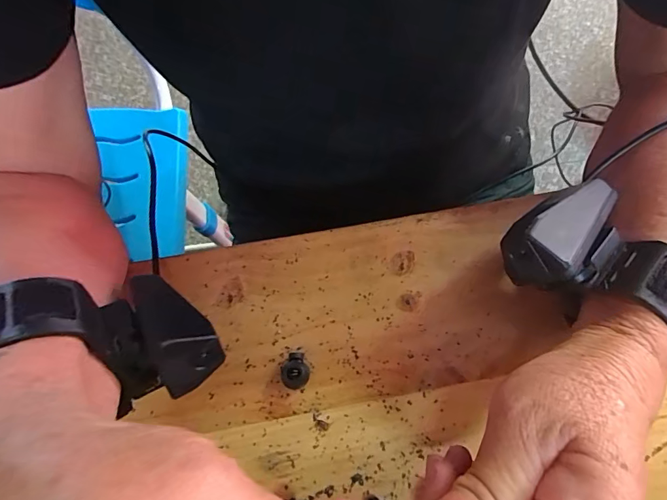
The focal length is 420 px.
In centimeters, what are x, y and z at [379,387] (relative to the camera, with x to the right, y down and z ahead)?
(2.7, 7.9, 24.1)

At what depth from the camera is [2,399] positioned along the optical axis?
0.462ft

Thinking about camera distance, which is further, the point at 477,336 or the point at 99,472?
the point at 477,336

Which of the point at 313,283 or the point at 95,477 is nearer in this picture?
the point at 95,477

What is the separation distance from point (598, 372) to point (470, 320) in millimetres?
100

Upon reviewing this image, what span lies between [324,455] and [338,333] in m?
0.066

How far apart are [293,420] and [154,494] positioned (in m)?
0.141

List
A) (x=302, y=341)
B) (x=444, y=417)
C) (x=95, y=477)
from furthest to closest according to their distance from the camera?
(x=302, y=341), (x=444, y=417), (x=95, y=477)

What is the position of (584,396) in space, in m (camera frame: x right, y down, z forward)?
(0.089, 0.052, 0.141)

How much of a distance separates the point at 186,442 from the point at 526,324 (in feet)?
0.641

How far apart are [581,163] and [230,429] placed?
3.553 feet

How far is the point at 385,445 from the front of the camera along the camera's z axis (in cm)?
23.1

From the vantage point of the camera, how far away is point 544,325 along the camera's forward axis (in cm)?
23.7

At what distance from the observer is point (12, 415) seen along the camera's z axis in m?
0.133

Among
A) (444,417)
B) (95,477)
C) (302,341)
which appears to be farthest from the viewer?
(302,341)

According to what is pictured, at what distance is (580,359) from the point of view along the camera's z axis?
15.6 centimetres

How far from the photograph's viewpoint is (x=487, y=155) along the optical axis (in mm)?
371

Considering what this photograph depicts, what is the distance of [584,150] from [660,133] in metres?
0.963

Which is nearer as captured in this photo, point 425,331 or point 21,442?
point 21,442

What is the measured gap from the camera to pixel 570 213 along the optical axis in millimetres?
188

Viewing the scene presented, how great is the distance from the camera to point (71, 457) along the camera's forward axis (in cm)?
11.5

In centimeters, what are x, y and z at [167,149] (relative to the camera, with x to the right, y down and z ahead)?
(-24.8, -15.3, 67.2)

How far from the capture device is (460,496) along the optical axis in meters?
0.137
